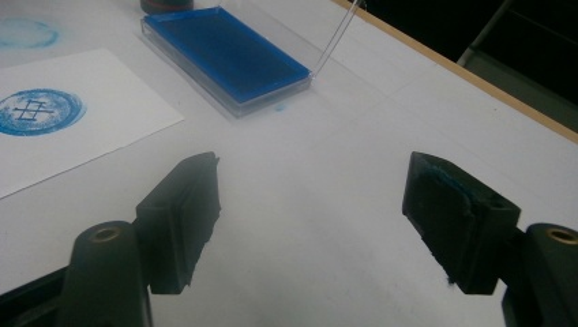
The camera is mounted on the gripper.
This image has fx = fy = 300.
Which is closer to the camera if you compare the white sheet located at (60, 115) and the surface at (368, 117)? The white sheet located at (60, 115).
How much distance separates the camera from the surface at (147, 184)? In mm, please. Roughly 169 mm.
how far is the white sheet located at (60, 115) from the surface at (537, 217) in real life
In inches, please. Roughly 14.0 in.
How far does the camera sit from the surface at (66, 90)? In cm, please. Roughly 20.0 cm.
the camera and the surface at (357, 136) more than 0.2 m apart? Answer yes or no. Yes.
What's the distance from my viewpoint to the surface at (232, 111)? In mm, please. Roughly 224 mm.
